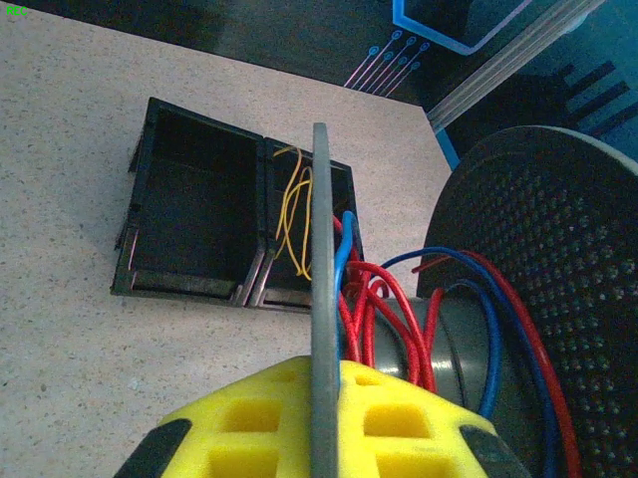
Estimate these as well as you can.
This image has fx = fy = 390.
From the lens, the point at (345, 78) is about 68.9 centimetres away.
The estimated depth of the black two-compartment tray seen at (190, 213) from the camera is 42.3 centimetres.
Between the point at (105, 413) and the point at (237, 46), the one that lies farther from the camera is the point at (237, 46).
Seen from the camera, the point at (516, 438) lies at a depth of 10.2 centimetres.
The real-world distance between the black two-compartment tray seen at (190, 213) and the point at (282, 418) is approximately 38.5 centimetres.
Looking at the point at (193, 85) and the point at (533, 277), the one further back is the point at (193, 85).
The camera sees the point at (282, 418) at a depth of 6.6 centimetres.
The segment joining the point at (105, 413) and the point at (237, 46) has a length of 48.7 centimetres.
